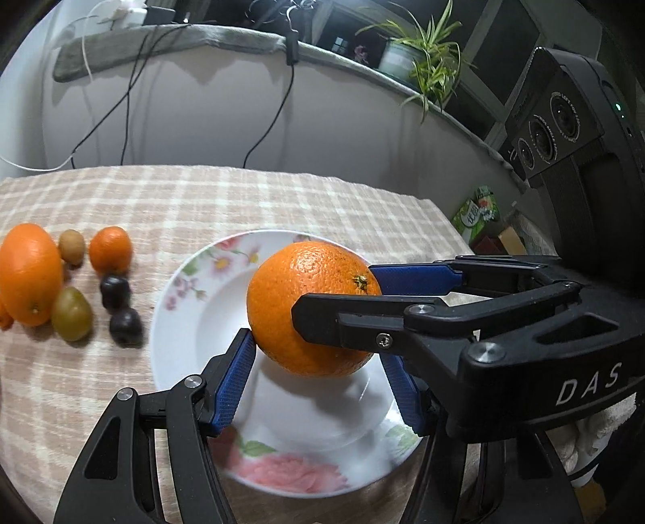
The distance between the lens and the surface at (327, 327) is 8.4 cm.
From the look of it, the surface at (451, 181) is 65.2 cm from the camera.
The vector from the surface at (327, 327) to the surface at (119, 308) has a length of 14.1 cm.
Seen from the camera, of the surface at (119, 308) and the surface at (430, 214) the further one is the surface at (430, 214).
The camera sees the surface at (380, 467) at a depth of 9.2 cm.
When the surface at (300, 378) and the surface at (216, 440) are compared by distance to the camera, the closer is the surface at (216, 440).
distance from the surface at (216, 440) to the surface at (430, 214) is roughly 45.5 cm
Going straight from the surface at (380, 467) to the surface at (300, 378) covers 7.4 cm.
